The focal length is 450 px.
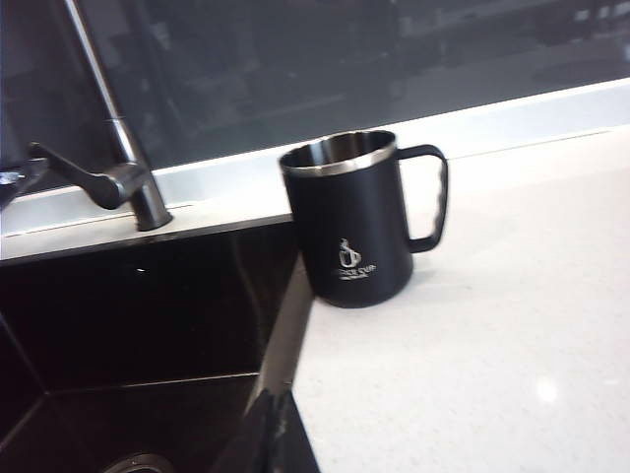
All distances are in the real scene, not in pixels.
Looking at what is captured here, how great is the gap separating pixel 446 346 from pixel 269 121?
1.397 feet

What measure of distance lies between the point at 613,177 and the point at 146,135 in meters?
0.568

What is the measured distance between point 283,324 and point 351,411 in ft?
0.312

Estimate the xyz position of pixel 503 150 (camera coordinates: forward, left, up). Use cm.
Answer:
(56.6, -23.0, 10.7)

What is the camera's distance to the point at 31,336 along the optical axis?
0.607 meters

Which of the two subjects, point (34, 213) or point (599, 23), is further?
point (34, 213)

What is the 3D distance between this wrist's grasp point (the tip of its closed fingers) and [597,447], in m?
0.169

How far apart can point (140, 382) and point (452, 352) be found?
499 mm

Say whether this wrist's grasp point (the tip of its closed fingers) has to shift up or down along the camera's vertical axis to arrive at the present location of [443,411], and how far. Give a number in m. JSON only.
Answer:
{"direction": "down", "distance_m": 0.052}

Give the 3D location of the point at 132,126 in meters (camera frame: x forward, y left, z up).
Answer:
(0.626, 0.262, 0.151)

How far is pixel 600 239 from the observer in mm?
336

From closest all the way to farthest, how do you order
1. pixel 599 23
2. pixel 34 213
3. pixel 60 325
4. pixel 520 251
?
1. pixel 520 251
2. pixel 599 23
3. pixel 60 325
4. pixel 34 213

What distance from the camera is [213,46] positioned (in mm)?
571

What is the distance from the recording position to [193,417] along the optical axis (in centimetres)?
54.3

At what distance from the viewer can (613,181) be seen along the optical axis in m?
0.421

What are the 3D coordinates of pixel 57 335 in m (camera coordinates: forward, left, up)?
(0.600, 0.351, -0.134)

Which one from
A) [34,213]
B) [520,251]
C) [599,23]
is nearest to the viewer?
[520,251]

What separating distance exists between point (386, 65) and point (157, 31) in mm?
293

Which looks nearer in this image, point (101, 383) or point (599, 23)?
point (599, 23)

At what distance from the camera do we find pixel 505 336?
26.6cm

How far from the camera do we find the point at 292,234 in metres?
0.492

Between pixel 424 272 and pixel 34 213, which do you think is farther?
pixel 34 213

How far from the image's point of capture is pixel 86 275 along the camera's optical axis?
55.5 centimetres

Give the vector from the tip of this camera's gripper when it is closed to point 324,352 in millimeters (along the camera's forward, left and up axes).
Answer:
(192, -11, -38)

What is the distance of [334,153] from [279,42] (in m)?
0.291

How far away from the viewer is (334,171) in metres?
0.277

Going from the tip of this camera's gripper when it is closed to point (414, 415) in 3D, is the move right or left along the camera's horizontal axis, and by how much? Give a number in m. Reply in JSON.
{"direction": "right", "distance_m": 0.057}
